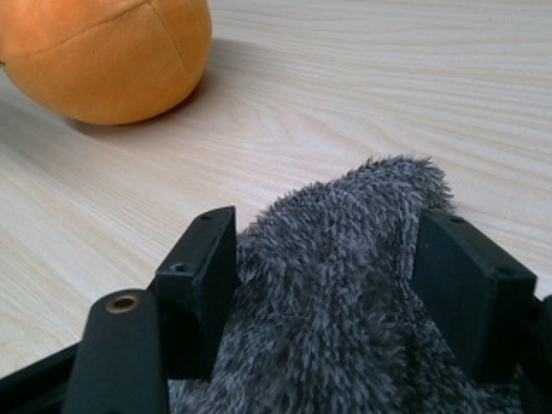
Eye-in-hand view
How far is the grey cloth at pixel 338,292 from me, looking through this camera in m? No need to be exact. Just the number. 0.10
How far is the surface at 307,107 from me, looking through this camera in m? No need to be exact. Just the number. 0.23
How far is the surface at 142,149 from me, looking through this camera in m? No need to be exact. Just the number. 0.24
How far is the surface at 361,161 from me, looking through this camera in m? No need to be exact. Just the number. 0.19
